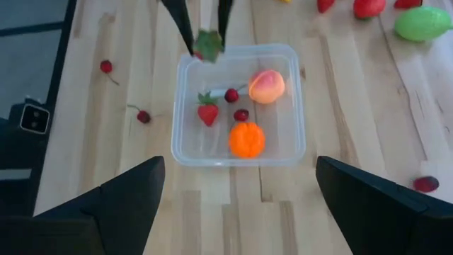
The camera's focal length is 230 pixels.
How far sideways must you move the gripper to be aligned with the pink peach-like ball at <267, 85>?
Roughly 4.8 cm to the right.
From the tips of the fingers, how far forward along the approach axis is the pink peach-like ball at <267, 85>?
23.4 cm from the fingertips.
Along the gripper's axis, how far is the orange ball at <247, 139> ahead of the jaws?
19.5 cm.
